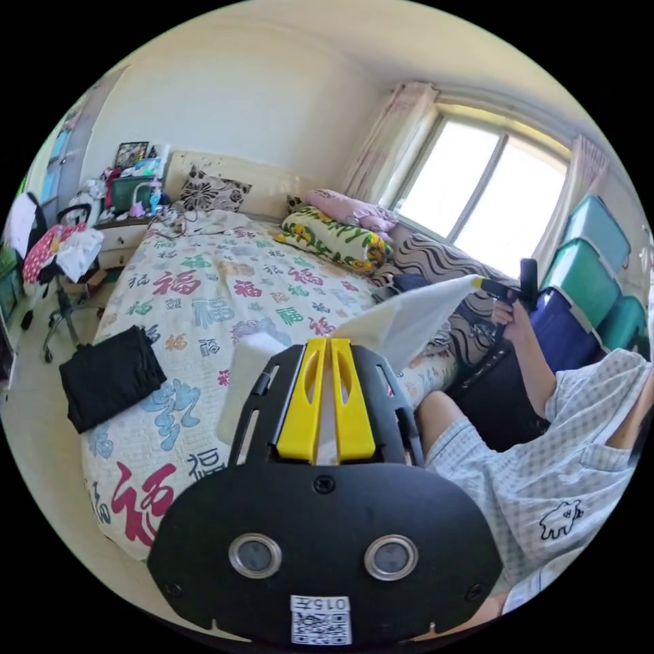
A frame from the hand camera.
Input: Camera-to-surface at [318, 206] range? Tell me briefly.
Output: Estimated at 5.7 feet.
Input: Depth check: which is nearer the camera, the surface at [361, 227] or the surface at [455, 272]? Tell me briefly.
Output: The surface at [455, 272], it seems.
Input: Depth estimate for the surface at [424, 175], please. Tell me briefly.
Output: 5.5 feet, roughly.
Input: what's the real distance the surface at [490, 245] to the surface at [424, 175]
Tell me briefly.
Output: Just about 3.7 feet.
Input: What's the camera's distance to the surface at [434, 193]? Answer in a sentence.
Output: The surface at [434, 193] sits about 5.4 feet away.
Input: What's the distance to the surface at [490, 245] from the camera position? Tell me briefly.
Output: Estimated at 4.3 feet.
Input: please estimate depth for the surface at [290, 250]
Tell me briefly.
Output: Depth: 4.9 feet.
Input: What is the true 3D distance from the surface at [361, 227] to the surface at [455, 272]? Tell me briefly.
Output: Just about 2.9 feet.
